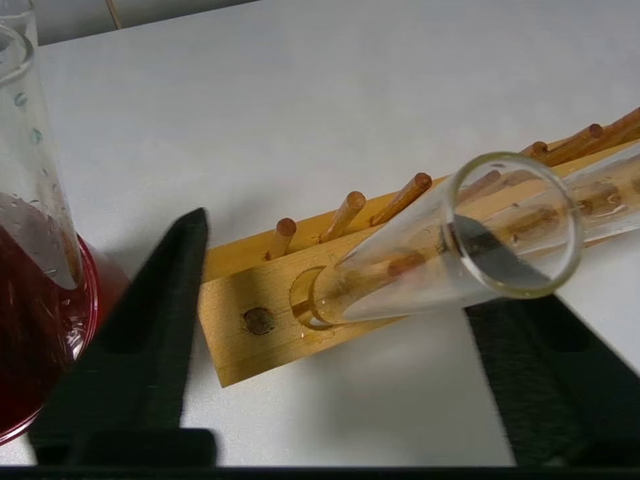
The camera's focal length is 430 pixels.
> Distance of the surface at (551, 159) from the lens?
~8.3 in.
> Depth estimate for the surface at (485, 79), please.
~11.4 in.
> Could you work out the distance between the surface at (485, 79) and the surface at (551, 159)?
~4.1 in.
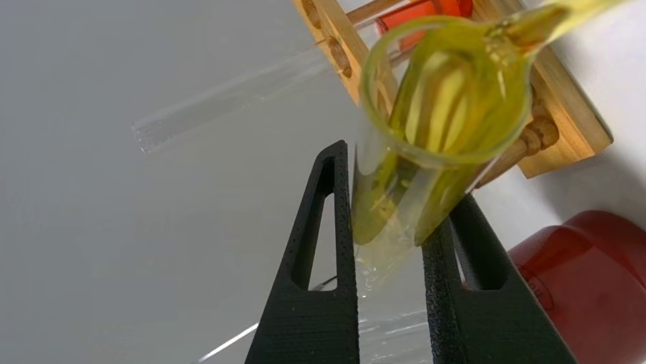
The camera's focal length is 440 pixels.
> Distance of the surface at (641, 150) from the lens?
~7.2 in.
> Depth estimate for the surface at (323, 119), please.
~16.5 in.
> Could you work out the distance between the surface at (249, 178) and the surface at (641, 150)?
~12.2 in.
